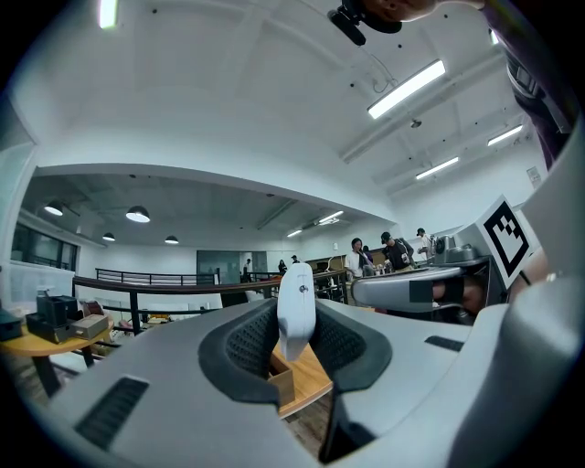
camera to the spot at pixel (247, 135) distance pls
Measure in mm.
~2028 millimeters.
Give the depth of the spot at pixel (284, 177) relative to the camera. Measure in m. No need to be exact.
~2.24 meters.
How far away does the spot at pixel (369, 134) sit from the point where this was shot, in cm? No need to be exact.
~284 centimeters.
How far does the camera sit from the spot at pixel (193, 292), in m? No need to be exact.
~1.19 meters.
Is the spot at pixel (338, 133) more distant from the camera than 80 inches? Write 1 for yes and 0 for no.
1
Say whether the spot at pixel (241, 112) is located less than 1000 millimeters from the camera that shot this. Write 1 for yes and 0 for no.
0
